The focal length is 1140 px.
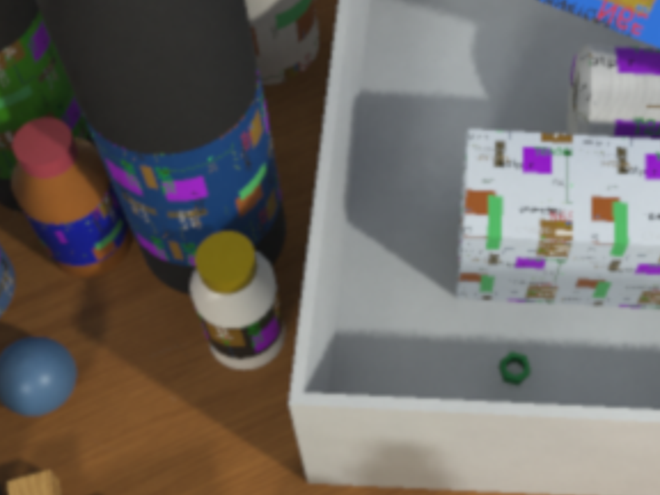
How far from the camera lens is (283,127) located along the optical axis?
747mm

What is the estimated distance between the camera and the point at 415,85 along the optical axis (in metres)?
0.754

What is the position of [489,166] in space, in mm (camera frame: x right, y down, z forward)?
(85, -43, 602)

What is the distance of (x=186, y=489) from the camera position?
2.096 feet

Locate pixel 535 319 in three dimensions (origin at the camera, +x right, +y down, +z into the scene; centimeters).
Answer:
(12.1, 4.3, 66.8)

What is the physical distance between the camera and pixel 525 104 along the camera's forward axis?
74.2 centimetres

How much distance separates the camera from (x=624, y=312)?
0.667m

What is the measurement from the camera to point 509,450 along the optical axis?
1.847 ft

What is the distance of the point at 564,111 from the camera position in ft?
2.420

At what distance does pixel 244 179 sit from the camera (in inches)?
23.73

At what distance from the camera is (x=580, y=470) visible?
0.583m
